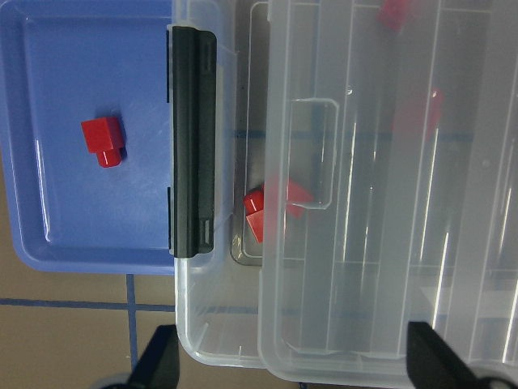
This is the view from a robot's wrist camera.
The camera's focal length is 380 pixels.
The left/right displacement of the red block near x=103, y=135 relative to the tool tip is 196 mm left.
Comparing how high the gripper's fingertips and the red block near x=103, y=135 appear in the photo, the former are lower.
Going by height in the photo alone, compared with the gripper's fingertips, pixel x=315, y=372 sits lower.
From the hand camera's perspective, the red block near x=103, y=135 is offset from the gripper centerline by 95 mm up.
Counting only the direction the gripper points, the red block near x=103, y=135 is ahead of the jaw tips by 281 mm.
